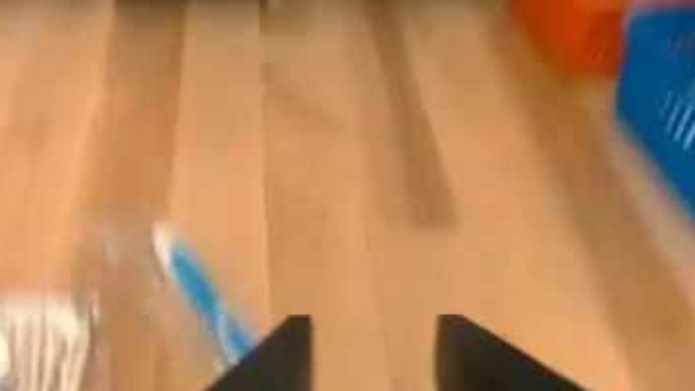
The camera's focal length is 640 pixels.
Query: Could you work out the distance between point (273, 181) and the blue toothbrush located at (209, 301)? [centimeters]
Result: It comes to 7.3 centimeters.
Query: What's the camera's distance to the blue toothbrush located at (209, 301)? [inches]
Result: Somewhere near 9.8 inches.
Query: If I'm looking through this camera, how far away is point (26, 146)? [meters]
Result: Depth: 0.305 meters.
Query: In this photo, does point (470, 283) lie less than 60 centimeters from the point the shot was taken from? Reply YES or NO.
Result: YES
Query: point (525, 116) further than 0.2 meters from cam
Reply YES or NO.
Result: YES
